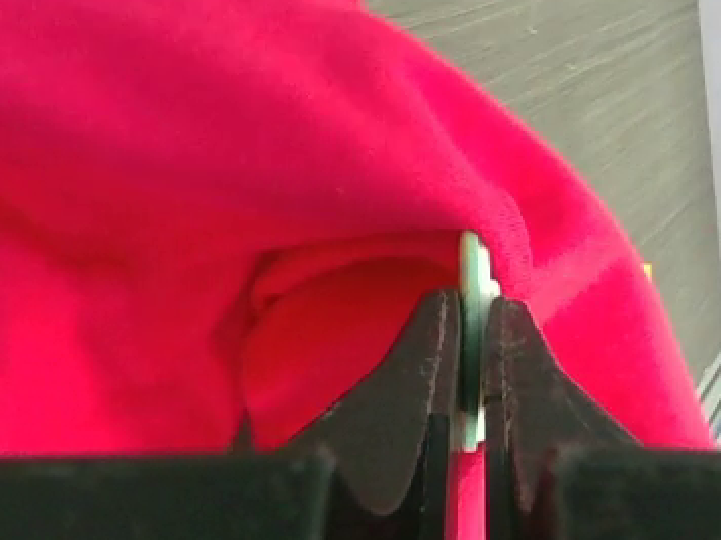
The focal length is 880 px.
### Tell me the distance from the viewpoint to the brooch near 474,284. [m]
0.139 m

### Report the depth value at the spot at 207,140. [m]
0.197 m

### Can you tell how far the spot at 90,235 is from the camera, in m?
0.226 m

